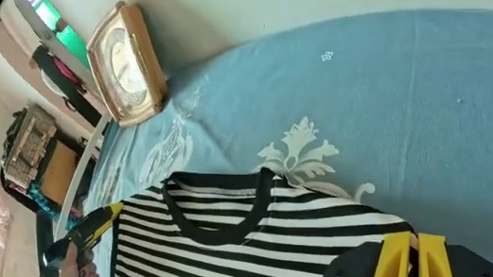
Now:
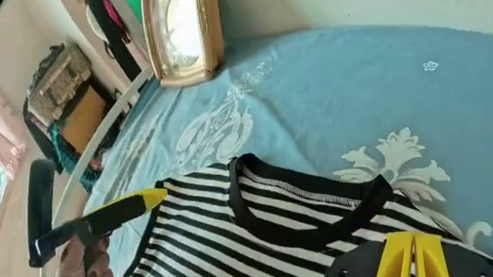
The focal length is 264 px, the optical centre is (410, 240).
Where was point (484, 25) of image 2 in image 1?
[380, 3]
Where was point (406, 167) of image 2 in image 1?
[304, 151]
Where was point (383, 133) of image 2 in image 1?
[287, 126]
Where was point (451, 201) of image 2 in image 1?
[340, 171]
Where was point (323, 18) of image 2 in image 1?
[242, 34]
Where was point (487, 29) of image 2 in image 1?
[384, 7]
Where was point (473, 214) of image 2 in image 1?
[359, 177]
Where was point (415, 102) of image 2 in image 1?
[313, 92]
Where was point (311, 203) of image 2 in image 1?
[236, 199]
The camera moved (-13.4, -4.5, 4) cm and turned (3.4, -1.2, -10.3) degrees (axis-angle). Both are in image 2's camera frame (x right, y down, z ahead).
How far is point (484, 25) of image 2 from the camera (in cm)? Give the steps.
Match in image 1: (380, 3)
Lens distortion: too large to triangulate
Estimated depth ~ 48.0 cm
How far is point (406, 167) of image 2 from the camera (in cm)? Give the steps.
Match in image 1: (304, 151)
Lens distortion: too large to triangulate
Estimated depth ~ 37.7 cm
